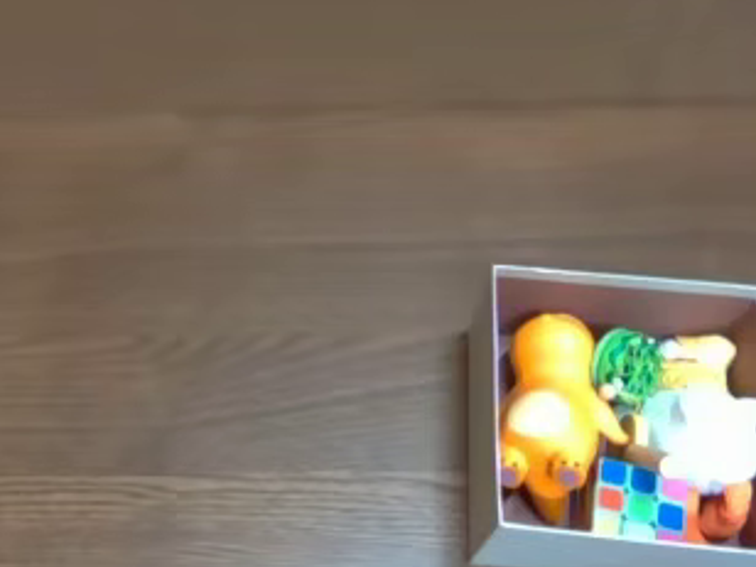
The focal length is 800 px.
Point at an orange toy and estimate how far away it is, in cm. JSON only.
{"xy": [558, 416], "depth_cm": 53.3}
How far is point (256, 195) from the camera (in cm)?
72.1
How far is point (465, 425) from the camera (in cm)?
60.7
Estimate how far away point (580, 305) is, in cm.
58.6
